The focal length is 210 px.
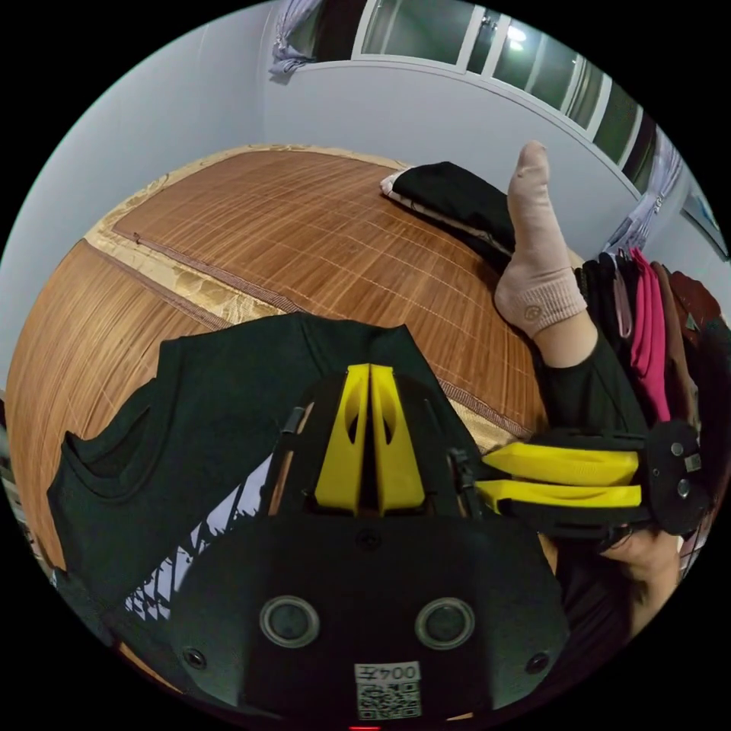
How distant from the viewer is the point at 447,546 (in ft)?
0.141
